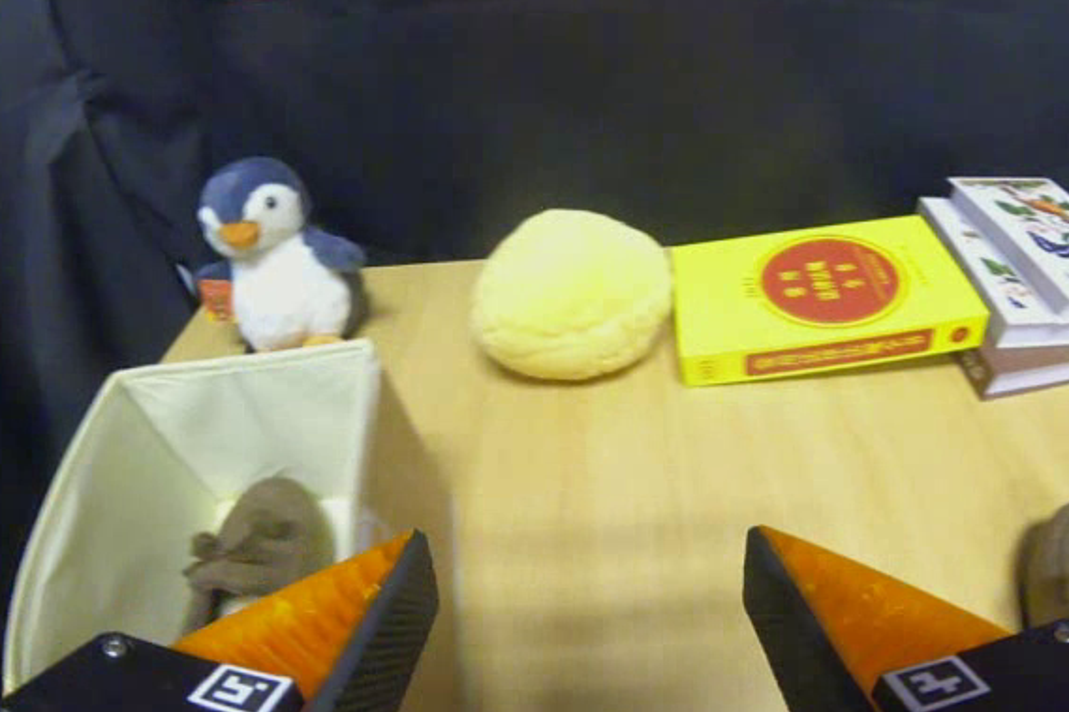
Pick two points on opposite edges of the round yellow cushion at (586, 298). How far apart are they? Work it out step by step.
Physical size ≈ 16.1 cm
Opposite edges: (472, 287), (673, 307)
Apparent size = √((673 - 472)² + (307 - 287)²) = 202 px
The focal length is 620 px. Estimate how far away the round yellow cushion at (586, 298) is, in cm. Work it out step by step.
Distance from the camera = focal length × physical size / apparent size = 620 × 16.1 / 202 = 49.4 cm
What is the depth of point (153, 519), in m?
0.299
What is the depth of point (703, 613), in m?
0.319
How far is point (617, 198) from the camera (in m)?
0.747
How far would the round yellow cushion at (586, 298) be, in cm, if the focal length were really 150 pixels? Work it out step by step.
Distance from the camera = focal length × physical size / apparent size = 150 × 16.1 / 202 = 12.0 cm
